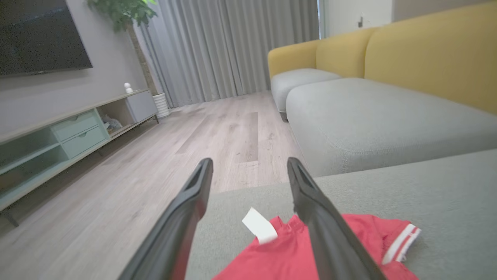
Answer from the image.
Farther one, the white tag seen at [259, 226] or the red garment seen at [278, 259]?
The white tag
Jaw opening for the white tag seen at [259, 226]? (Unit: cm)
2.5 cm
